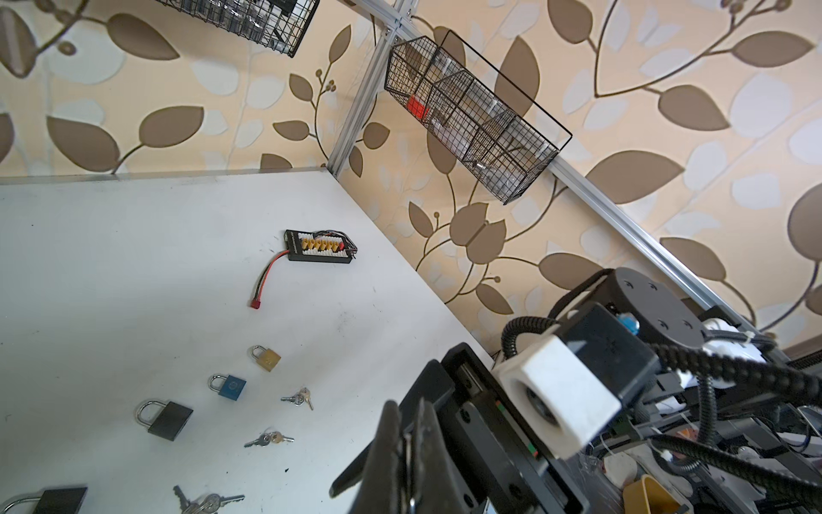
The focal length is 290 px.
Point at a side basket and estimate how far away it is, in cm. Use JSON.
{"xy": [503, 150], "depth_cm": 56.4}
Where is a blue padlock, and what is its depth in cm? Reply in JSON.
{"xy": [229, 391], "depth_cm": 38.0}
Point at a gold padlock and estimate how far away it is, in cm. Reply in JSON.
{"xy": [266, 359], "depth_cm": 43.1}
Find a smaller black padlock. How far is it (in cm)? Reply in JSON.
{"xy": [167, 425], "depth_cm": 32.7}
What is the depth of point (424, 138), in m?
0.77
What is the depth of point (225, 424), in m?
0.36
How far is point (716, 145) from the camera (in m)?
0.49
